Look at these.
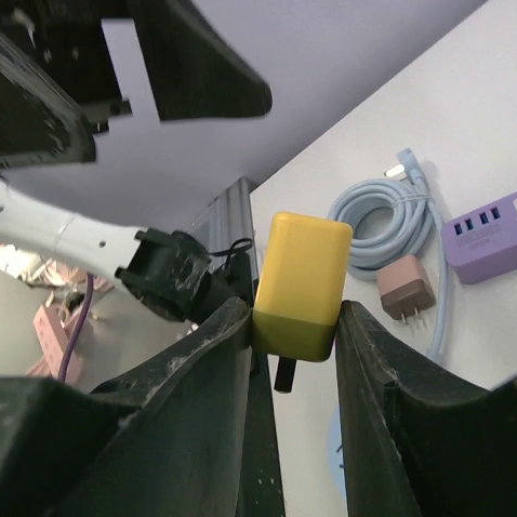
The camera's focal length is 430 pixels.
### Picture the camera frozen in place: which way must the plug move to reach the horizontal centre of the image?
left

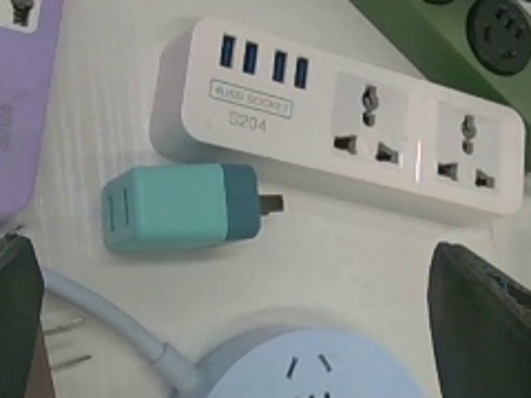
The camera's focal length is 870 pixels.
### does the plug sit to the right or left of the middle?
left

